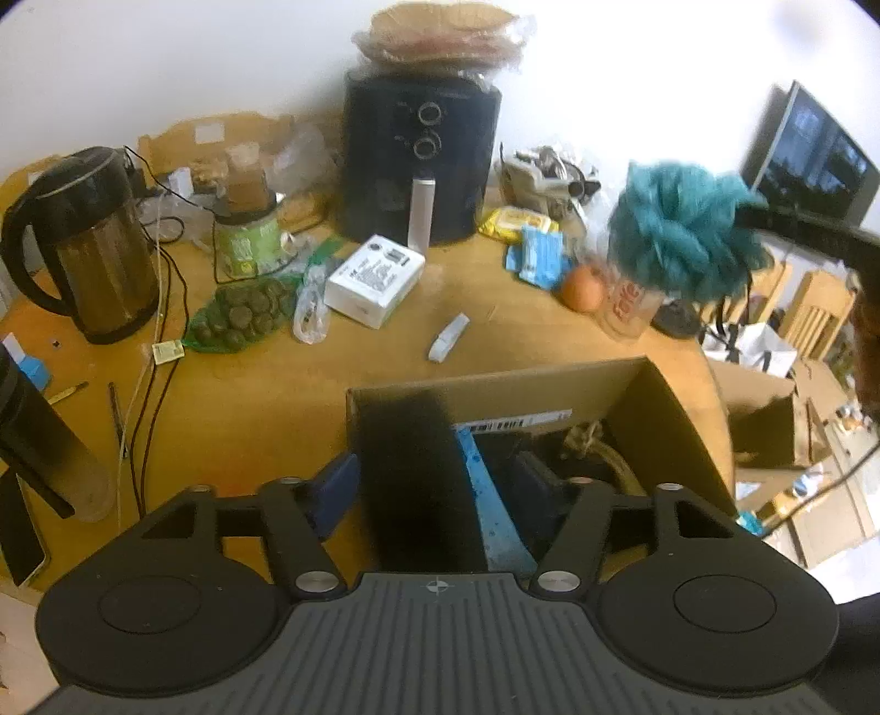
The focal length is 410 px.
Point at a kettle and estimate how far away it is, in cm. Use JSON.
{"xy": [94, 248], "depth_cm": 37.1}
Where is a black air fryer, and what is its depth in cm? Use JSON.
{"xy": [421, 165], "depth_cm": 55.2}
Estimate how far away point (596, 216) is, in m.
0.683
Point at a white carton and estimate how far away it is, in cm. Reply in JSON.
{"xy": [374, 281], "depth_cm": 52.8}
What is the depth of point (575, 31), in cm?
68.1
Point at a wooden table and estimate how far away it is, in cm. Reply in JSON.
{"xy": [248, 385], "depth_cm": 45.8}
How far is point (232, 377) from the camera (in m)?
0.463
